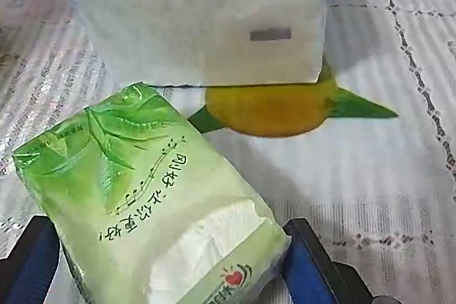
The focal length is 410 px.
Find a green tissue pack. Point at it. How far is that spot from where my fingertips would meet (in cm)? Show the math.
Where the fingertips would meet: at (174, 232), depth: about 12.9 cm
Green tissue pack: at (170, 241), depth: about 10.2 cm
Forward = object depth - fingertip depth = 10.2 - 12.9 = -2.7 cm
Right of the fingertips: about -0.1 cm
Down from the fingertips: about -0.5 cm
Straight-line distance = sqrt(forward^2 + right^2 + down^2) = sqrt((-2.7)^2 + (-0.1)^2 + (-0.5)^2) = 2.7 cm
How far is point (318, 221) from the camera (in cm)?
12.4
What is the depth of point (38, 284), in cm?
9.7
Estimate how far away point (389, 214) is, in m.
0.120
